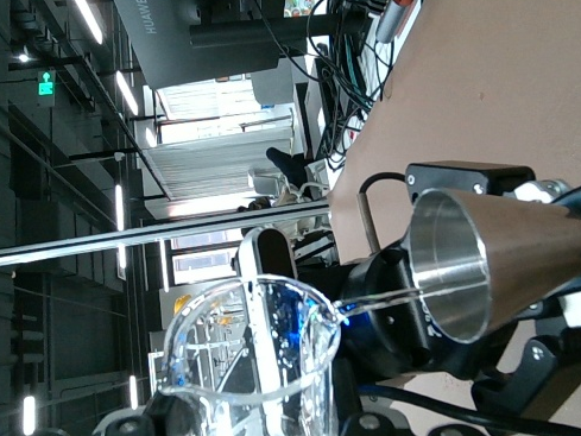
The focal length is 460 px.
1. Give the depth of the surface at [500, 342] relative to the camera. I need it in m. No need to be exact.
~0.22 m
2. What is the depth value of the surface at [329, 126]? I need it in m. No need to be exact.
~1.13 m
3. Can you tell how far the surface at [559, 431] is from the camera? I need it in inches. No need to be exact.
~8 in
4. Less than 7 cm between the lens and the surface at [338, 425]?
no
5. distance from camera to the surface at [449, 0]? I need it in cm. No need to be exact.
~53 cm
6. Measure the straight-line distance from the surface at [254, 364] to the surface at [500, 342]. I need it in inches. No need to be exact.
~5 in
